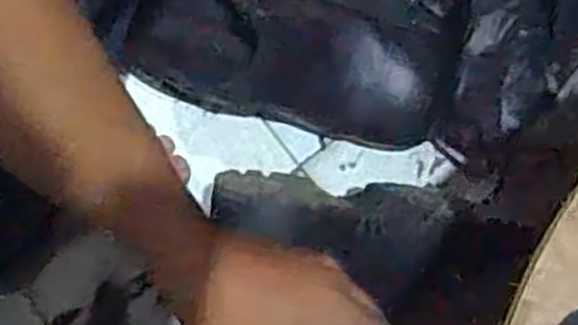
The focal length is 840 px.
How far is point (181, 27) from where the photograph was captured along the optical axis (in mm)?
674

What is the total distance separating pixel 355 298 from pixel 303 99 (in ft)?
0.871

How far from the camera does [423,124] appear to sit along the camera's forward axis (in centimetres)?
68.5

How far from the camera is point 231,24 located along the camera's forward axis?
669 millimetres

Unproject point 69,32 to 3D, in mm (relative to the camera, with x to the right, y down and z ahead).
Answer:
(-86, -51, 322)

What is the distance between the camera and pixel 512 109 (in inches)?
25.78

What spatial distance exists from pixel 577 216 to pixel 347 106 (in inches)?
13.10

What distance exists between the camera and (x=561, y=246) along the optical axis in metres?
0.374

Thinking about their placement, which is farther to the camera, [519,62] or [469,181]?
[469,181]

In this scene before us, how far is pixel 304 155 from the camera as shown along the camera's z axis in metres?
0.721

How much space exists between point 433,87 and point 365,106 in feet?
0.187

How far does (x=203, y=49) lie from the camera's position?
683 millimetres

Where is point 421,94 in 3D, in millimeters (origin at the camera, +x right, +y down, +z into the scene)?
(105, -54, 672)

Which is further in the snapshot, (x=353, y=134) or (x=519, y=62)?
(x=353, y=134)

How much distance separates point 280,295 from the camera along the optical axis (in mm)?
456

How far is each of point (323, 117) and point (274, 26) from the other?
0.292 feet

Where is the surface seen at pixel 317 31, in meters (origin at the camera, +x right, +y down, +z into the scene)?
(0.022, -0.104, 0.662)

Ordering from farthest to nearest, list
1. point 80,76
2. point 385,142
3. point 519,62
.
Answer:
point 385,142 → point 519,62 → point 80,76

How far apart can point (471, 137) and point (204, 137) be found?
0.737ft

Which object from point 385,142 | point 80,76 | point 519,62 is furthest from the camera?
point 385,142

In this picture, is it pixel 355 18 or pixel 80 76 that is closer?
pixel 80 76

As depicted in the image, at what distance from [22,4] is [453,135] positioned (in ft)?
1.488

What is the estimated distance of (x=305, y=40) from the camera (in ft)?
2.192
